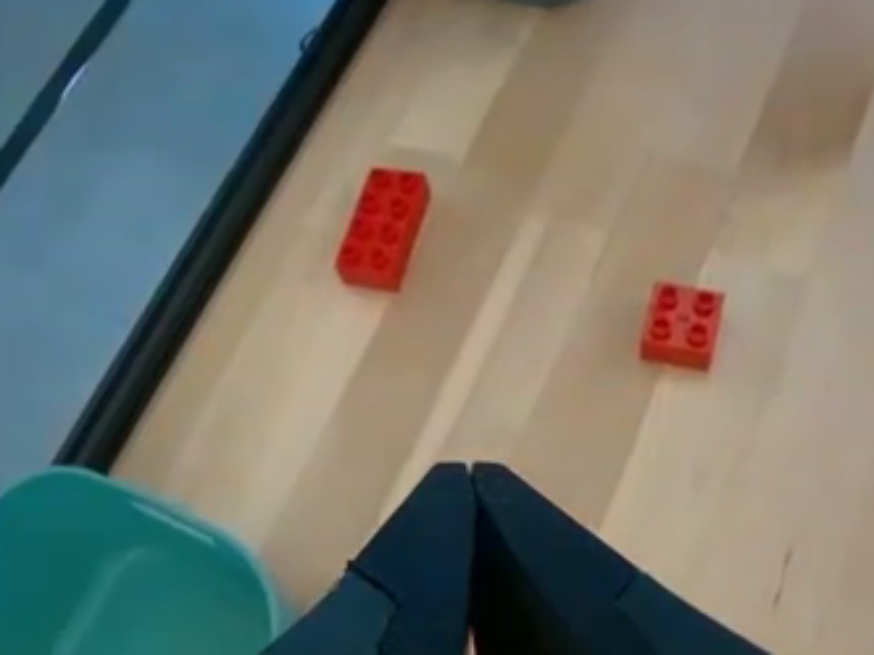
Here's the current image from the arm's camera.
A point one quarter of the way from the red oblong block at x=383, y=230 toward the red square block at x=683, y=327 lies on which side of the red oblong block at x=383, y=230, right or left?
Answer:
Right
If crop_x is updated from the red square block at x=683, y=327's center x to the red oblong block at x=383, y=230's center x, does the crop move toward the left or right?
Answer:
Left
